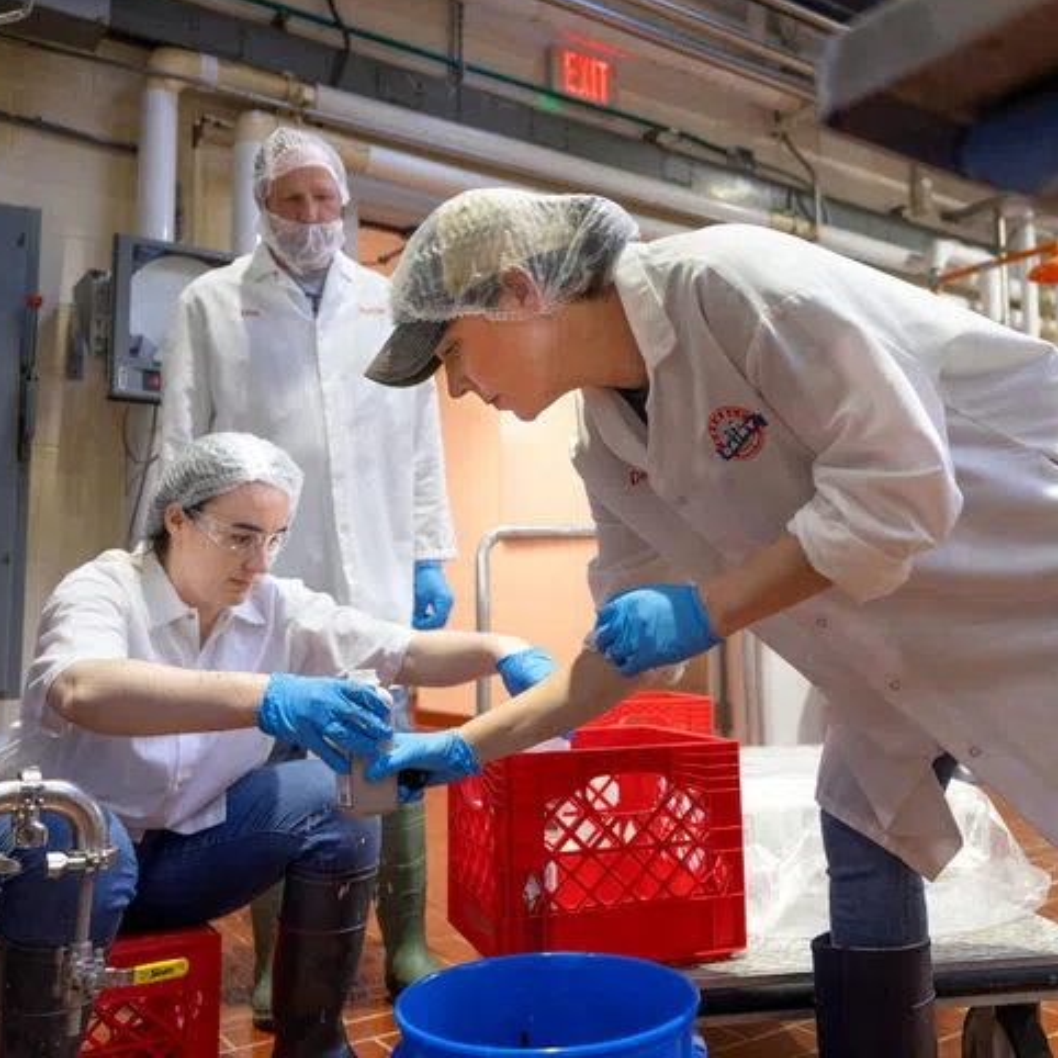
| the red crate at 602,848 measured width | 0.3 meters |
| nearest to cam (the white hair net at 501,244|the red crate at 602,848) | The white hair net |
